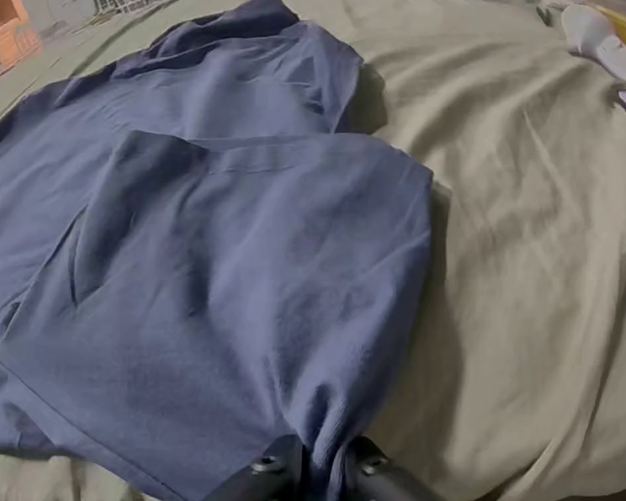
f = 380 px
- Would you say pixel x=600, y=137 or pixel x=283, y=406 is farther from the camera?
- pixel x=600, y=137
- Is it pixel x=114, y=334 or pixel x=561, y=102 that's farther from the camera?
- pixel x=561, y=102
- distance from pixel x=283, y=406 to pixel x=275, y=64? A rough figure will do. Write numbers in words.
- thirty centimetres
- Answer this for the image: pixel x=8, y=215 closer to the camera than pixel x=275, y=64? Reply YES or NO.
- YES
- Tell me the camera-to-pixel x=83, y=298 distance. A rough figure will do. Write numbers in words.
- fifteen centimetres
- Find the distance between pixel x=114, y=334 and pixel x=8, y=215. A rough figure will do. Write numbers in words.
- twenty centimetres
